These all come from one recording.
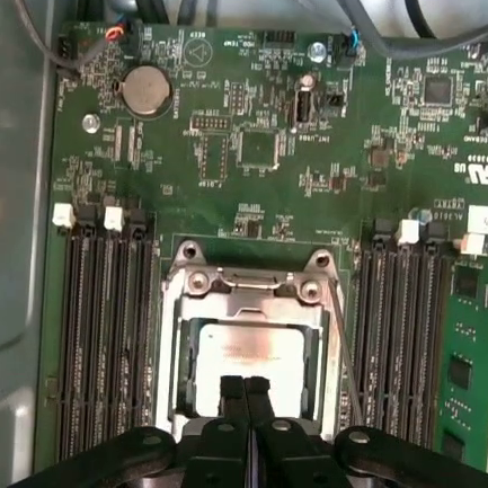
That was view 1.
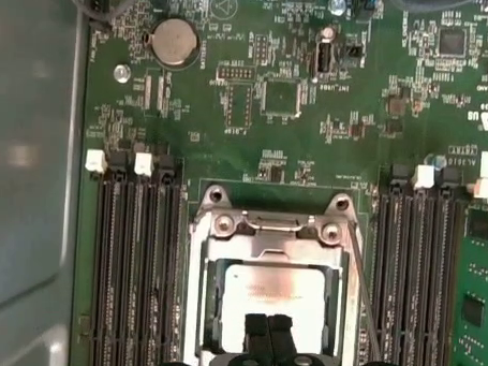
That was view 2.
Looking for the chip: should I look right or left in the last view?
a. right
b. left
a
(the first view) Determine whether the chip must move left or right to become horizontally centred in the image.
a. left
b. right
a
